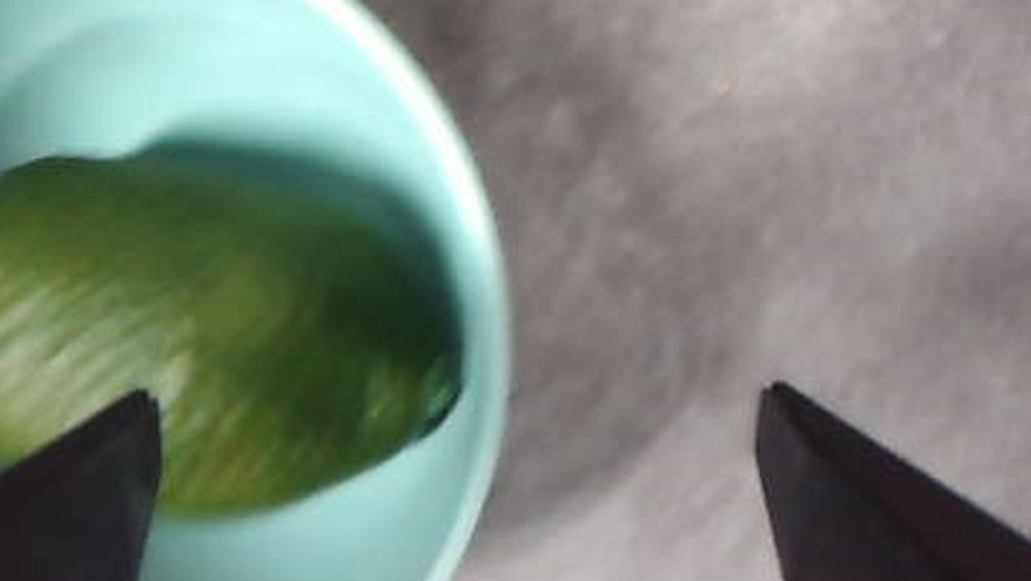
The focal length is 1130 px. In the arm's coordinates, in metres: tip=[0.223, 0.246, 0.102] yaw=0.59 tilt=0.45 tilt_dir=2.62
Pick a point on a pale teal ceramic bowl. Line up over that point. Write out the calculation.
Pale teal ceramic bowl: at (81, 28)
Going straight down, the gripper lands at: (504, 384)
Error right in the picture ~ -0.076 m
Error up in the picture ~ 0.051 m
Picture right, in the arm's axes = (cos(yaw), sin(yaw)) = (cos(0.59), sin(0.59)) = (0.831, 0.556)
Picture up, in the arm's axes = (-sin(yaw), cos(yaw)) = (-0.556, 0.831)
Move = error right * picture right + error up * picture up = -0.076 * (0.831, 0.556) + 0.051 * (-0.556, 0.831) = (-0.092, 0.000) m
Goal = tip + move = (0.223, 0.246) + (-0.092, 0.000) = (0.131, 0.246) m
Length of the move = sqrt((-0.092)**2 + 0.000**2) = 0.092 m
Lined up before moving (within 0.02 m)? 0.092 >= 0.02, so no
